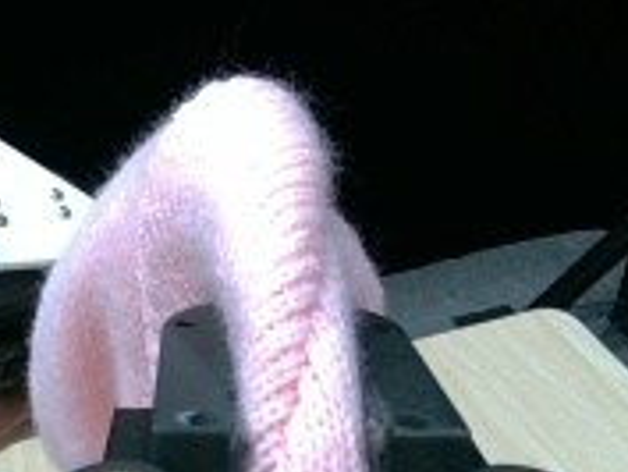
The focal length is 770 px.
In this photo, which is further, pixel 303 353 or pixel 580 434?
pixel 580 434

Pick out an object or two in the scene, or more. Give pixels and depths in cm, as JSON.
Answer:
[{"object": "knit", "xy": [282, 416], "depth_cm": 8.2}]

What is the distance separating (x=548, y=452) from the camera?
0.55 metres

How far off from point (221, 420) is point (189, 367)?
0.041 ft

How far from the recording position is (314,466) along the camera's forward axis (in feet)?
0.26

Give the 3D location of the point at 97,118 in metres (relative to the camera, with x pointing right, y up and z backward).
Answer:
(-0.312, 0.169, -1.093)

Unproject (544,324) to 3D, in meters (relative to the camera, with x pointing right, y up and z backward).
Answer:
(0.186, -0.074, -0.664)

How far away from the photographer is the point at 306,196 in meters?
0.10

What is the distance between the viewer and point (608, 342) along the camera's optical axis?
167.0cm

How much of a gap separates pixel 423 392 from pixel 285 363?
0.02 m

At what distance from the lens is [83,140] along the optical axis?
1.10 meters

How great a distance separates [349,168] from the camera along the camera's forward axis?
133.1 cm

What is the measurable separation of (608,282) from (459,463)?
1.85 m

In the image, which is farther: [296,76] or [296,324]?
[296,76]

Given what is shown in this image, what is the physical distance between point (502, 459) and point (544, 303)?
105.8 centimetres

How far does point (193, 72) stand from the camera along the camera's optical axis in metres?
1.12

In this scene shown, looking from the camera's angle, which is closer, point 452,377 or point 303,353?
point 303,353

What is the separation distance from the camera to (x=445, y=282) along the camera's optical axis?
1698mm
